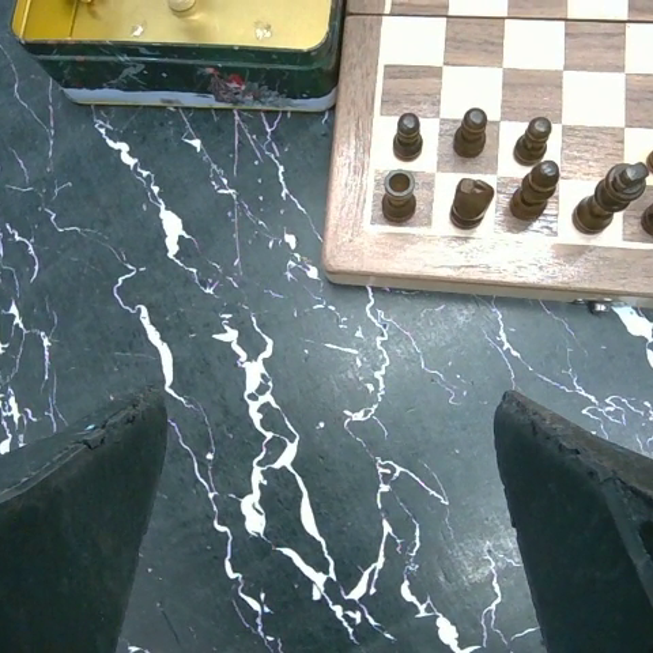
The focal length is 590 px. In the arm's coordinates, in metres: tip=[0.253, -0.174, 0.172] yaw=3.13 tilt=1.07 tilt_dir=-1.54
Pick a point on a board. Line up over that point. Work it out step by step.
Board: at (626, 82)
Spot straight below the gripper: (357, 424)
Gap right in the image ~ 0.139 m
Gap up in the image ~ 0.170 m
Image right, in the arm's axes = (cos(yaw), sin(yaw)) = (cos(3.13), sin(3.13)) = (-1.000, 0.012)
Image up, in the arm's axes = (-sin(yaw), cos(yaw)) = (-0.012, -1.000)
Move = gap right * image right + gap up * image up = 0.139 * (-1.000, 0.012) + 0.170 * (-0.012, -1.000) = (-0.141, -0.168) m
New position = tip + move = (0.253, -0.174) + (-0.141, -0.168) = (0.112, -0.342) m
Length of the move = sqrt((-0.141)**2 + (-0.168)**2) = 0.219 m
Lined up already (within 0.02 m)? 0.219 >= 0.02, so no
